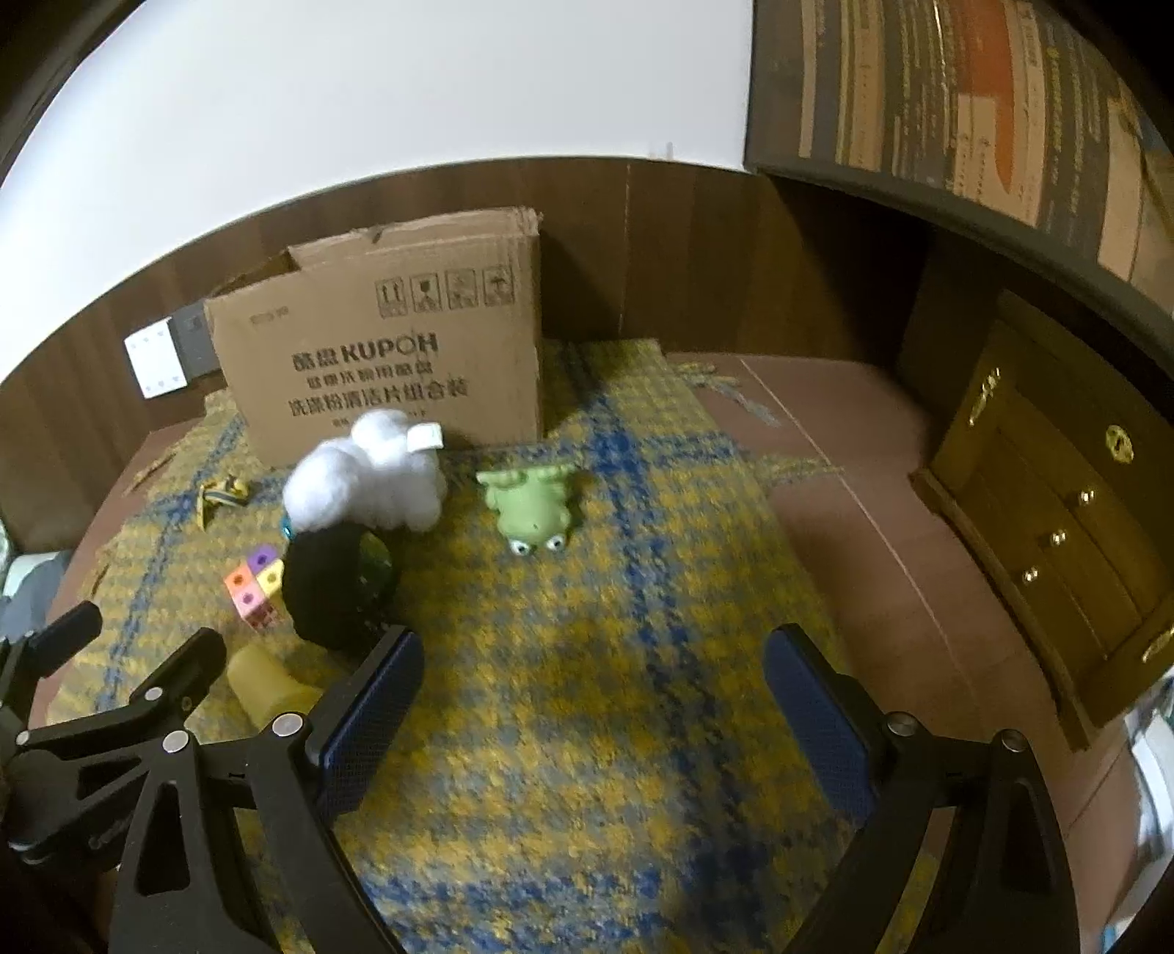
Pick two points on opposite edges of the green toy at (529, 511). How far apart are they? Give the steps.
Physical size ≈ 4.2 cm
Opposite edges: (526, 469), (533, 547)
Size in the image = √((533 - 526)² + (547 - 469)²) = 78 px
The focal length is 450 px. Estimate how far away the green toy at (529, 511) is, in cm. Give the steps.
Depth = focal length · physical size / size in the image = 450 · 4.2 / 78 = 24.2 cm
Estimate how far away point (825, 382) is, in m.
0.45
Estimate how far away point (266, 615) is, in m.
0.20
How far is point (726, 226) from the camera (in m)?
0.38
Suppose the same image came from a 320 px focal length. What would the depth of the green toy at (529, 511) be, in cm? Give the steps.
Depth = focal length · physical size / size in the image = 320 · 4.2 / 78 = 17.2 cm
